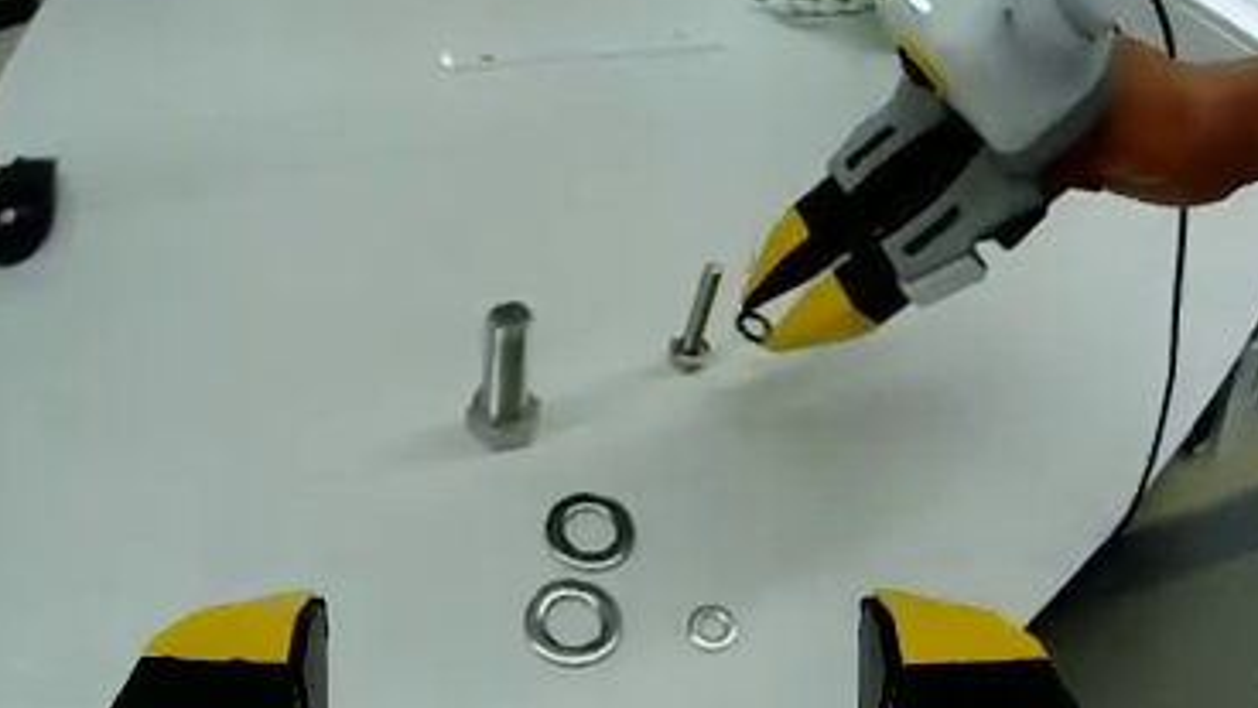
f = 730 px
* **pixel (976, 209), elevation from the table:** 14.8 cm
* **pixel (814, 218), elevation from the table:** 10.4 cm
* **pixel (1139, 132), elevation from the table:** 19.9 cm
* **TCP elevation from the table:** 14.4 cm
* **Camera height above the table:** 26.3 cm
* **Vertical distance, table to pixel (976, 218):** 14.6 cm
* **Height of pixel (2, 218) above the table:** 2.8 cm
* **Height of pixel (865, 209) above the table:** 11.3 cm
